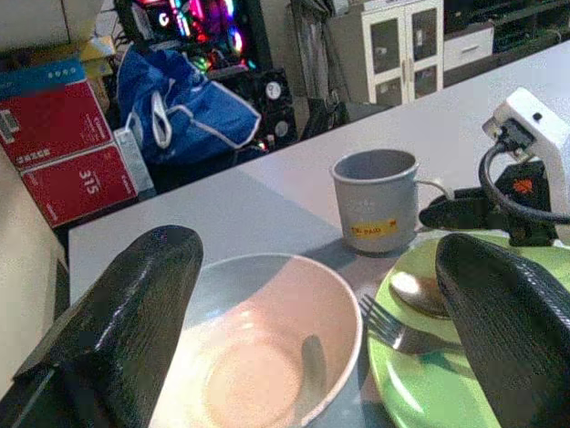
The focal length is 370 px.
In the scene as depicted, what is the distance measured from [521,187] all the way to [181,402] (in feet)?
0.938

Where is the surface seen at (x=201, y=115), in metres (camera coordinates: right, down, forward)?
(-0.179, -0.210, 0.797)

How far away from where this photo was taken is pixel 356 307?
0.232 metres

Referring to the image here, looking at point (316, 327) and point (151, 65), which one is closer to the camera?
point (316, 327)

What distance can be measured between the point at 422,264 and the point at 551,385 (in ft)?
0.946

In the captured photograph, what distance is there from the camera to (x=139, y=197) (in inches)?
27.70

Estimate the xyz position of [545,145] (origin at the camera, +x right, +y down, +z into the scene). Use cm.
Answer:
(17.2, -4.5, 24.3)

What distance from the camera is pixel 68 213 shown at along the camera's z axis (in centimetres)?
64.8

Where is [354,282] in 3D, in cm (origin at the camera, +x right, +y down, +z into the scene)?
(6.6, 6.5, 35.2)

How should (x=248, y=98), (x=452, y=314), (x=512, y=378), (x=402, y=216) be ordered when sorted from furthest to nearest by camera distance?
(x=248, y=98) → (x=402, y=216) → (x=452, y=314) → (x=512, y=378)

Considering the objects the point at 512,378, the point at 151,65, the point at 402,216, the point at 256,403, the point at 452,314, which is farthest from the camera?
the point at 151,65

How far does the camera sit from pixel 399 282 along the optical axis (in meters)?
0.319

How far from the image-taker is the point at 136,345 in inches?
2.54

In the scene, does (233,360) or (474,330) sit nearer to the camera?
(474,330)

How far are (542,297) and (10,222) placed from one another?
1.749ft

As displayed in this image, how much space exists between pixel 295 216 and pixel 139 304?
423 millimetres

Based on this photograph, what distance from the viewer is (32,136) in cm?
59.5

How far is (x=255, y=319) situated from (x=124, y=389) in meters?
0.246

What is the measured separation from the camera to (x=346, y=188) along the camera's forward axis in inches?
14.13

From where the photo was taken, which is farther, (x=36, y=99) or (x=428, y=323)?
(x=36, y=99)

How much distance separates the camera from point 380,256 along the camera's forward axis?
375 mm

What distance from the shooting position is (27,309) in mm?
360

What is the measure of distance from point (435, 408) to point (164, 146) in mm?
644
